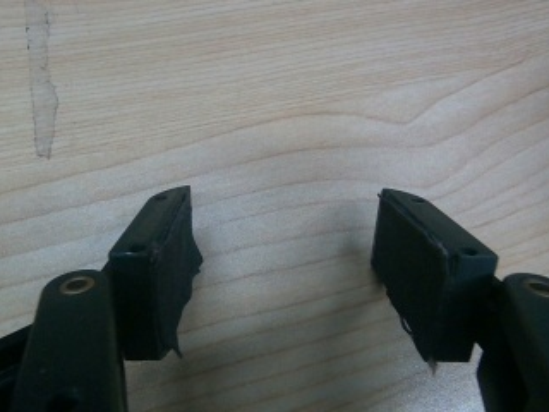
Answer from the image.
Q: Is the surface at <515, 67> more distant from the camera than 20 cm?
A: no
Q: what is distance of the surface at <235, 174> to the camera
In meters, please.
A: 0.119 m
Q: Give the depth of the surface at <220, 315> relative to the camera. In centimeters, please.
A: 10.1 cm
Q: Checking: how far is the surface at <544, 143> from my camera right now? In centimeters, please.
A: 13.2 cm
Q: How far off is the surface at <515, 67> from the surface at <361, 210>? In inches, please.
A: 3.5 in
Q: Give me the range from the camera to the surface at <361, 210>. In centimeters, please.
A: 11.7 cm
